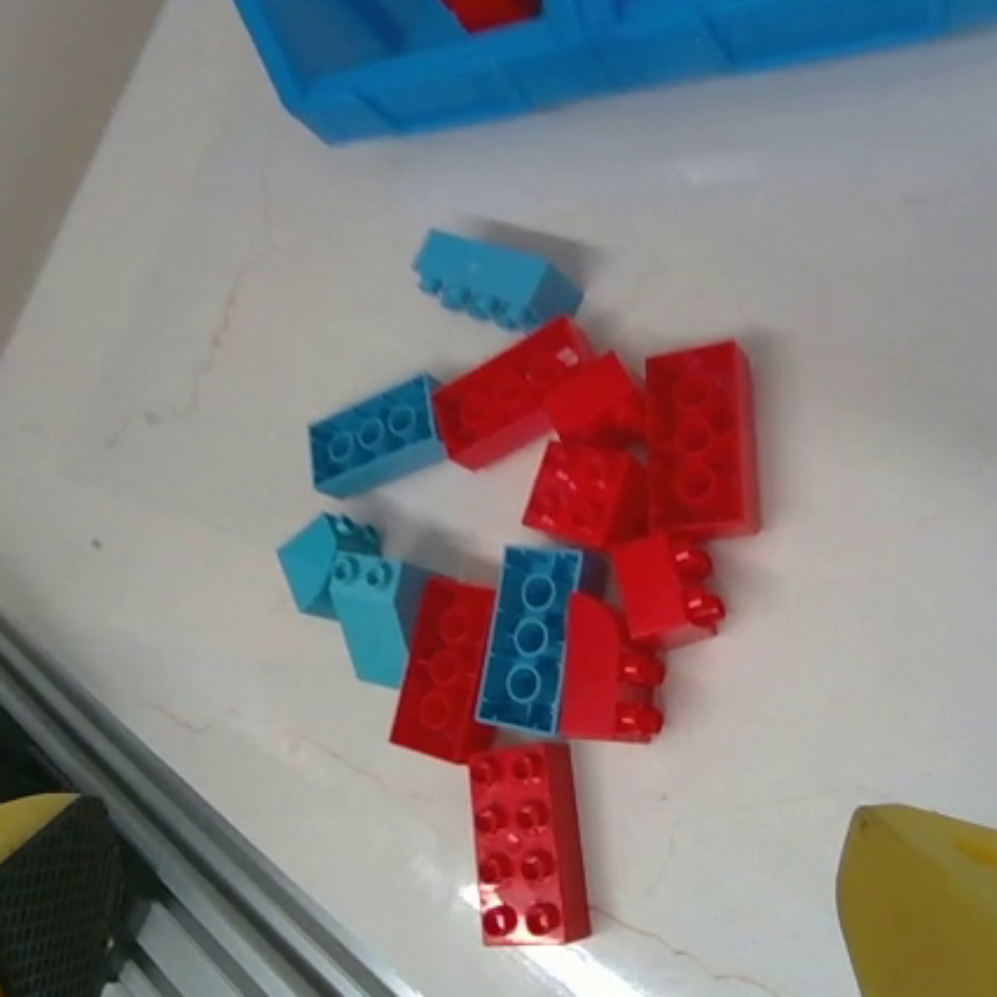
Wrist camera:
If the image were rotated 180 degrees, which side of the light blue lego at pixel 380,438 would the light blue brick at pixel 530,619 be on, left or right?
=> Left.
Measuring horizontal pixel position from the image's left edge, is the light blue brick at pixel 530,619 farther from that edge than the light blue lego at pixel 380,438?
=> Yes.
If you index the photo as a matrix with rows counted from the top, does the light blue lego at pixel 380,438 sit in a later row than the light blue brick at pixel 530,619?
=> No.
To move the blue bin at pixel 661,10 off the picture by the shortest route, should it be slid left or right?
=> Right.
